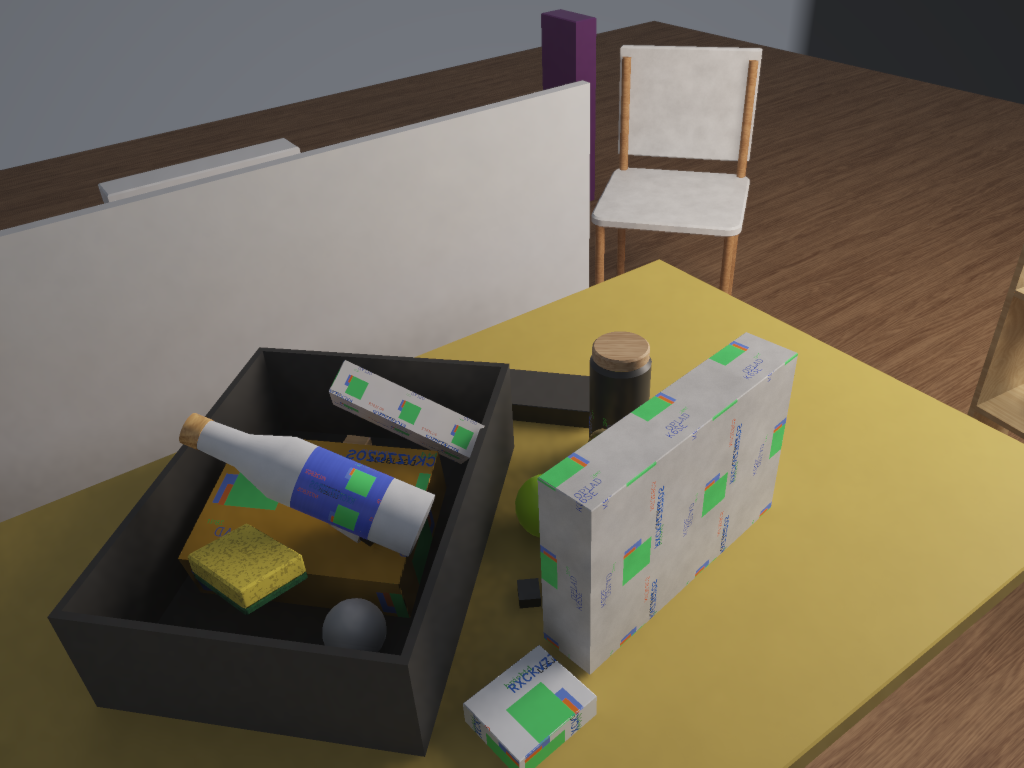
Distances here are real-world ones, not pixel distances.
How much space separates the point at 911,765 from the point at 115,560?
4.826 ft

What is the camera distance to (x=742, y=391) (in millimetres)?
744

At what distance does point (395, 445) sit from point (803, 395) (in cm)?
51.4

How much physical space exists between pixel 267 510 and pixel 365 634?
173 mm

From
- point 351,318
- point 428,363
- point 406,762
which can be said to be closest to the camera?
point 406,762

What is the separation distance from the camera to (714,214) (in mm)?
2484

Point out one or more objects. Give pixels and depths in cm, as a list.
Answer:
- jar (617, 378): 88.7 cm

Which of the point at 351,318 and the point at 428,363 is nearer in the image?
the point at 428,363

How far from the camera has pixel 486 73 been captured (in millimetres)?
5510

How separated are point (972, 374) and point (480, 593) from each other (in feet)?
7.375

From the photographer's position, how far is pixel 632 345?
0.900m

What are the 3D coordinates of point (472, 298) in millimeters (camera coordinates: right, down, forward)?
(-68, -147, 1451)

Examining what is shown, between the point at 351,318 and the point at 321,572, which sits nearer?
the point at 321,572

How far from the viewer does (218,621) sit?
2.658 feet

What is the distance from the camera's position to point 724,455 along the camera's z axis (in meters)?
0.763

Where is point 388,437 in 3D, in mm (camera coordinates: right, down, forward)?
(-150, 65, 1027)

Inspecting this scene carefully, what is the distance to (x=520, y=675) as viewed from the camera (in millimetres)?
717

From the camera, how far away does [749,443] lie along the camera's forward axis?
2.602ft
